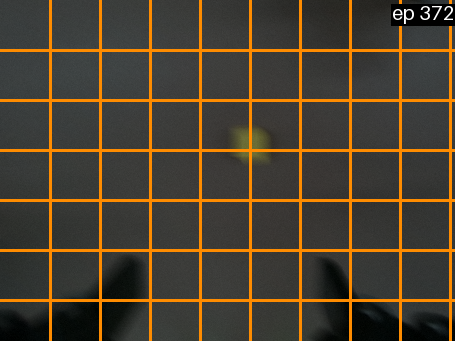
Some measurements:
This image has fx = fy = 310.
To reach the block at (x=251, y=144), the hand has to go right.
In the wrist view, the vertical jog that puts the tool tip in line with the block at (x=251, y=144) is 4.0 centimeters up.
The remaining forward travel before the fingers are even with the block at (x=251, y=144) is 35.9 centimeters.
